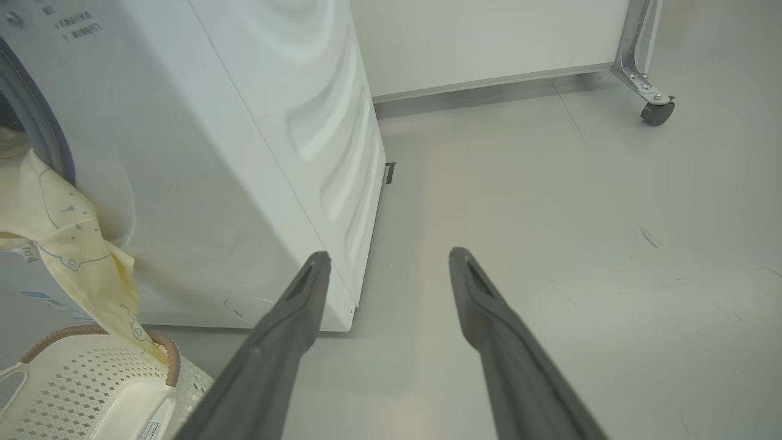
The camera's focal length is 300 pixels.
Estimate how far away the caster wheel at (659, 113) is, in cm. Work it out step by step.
Physical size ~ 6.1 cm
Edges: (641, 115), (670, 113)
Size in pixels = sqrt((670 - 641)**2 + (115 - 113)**2) = 29 px
Depth = focal length * physical size / size in pixels = 300 * 6.1 / 29 = 63.1 cm
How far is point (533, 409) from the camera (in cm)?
5.7
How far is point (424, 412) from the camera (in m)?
0.376
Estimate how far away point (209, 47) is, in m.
0.210
